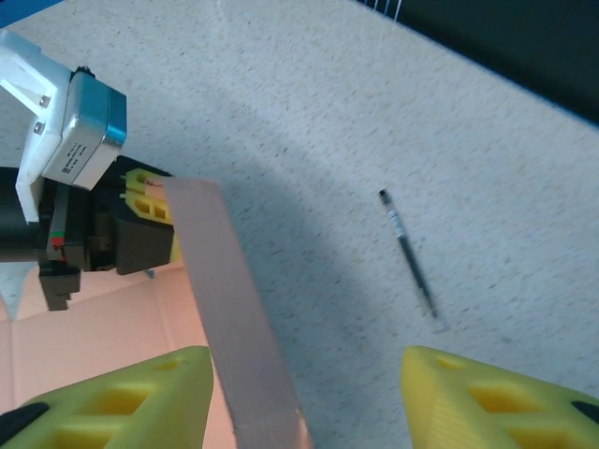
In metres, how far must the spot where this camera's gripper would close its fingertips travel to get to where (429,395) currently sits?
0.031

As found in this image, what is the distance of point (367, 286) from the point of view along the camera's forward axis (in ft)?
1.062

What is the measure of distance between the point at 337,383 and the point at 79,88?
0.256m

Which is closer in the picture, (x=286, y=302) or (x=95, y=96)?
(x=95, y=96)

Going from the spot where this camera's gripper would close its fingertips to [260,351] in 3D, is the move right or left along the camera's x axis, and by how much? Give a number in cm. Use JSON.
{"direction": "left", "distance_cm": 2.1}

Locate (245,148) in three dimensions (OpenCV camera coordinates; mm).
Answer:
(-60, -87, 397)

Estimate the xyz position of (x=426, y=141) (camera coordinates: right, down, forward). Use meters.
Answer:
(0.138, -0.096, 0.403)

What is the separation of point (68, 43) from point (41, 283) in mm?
431

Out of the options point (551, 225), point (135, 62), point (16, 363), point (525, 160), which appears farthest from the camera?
point (135, 62)

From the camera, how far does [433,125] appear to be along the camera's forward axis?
41.4 centimetres

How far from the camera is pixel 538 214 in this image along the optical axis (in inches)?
14.13

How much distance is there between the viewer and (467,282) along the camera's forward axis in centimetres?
32.6

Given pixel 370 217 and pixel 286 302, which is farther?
pixel 370 217

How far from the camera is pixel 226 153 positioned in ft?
1.292

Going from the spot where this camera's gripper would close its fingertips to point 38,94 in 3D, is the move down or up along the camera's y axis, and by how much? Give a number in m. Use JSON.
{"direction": "up", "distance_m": 0.098}

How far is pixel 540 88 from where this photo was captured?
44.5cm

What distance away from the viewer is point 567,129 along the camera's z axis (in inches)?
16.25

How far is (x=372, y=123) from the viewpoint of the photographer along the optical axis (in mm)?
416

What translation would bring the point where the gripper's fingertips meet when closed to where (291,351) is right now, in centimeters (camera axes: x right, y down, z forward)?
(-0.9, 6.5, 20.4)

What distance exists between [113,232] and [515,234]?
1.126 feet

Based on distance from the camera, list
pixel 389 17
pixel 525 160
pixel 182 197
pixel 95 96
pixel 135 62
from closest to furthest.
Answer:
pixel 95 96
pixel 182 197
pixel 525 160
pixel 135 62
pixel 389 17

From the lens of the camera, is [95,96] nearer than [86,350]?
Yes

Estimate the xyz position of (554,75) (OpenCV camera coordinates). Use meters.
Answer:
(0.300, -0.181, 0.429)

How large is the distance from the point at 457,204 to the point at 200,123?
29.0cm

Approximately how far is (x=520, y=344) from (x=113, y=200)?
324 mm

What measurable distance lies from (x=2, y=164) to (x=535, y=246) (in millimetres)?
549

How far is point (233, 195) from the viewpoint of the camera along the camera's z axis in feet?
1.209
